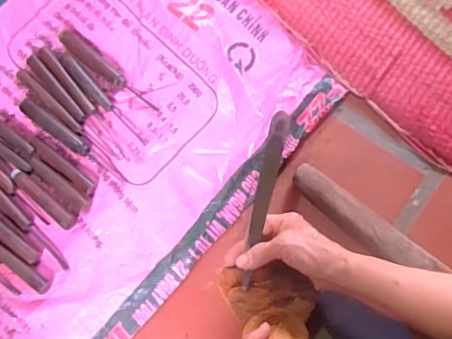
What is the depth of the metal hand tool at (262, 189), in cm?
54.4
